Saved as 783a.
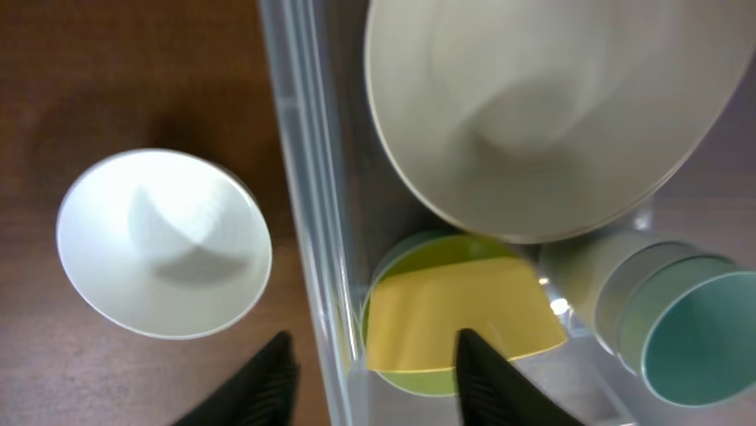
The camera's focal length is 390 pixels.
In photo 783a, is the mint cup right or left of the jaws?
Right

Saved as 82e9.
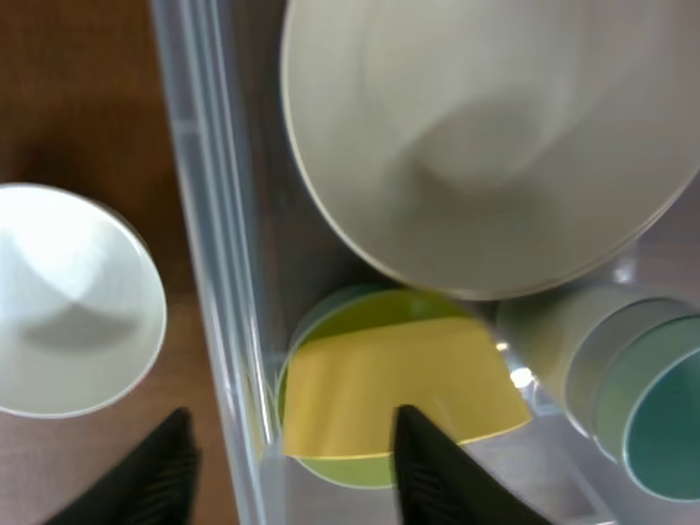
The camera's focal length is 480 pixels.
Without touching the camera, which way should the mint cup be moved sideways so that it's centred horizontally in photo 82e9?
Left

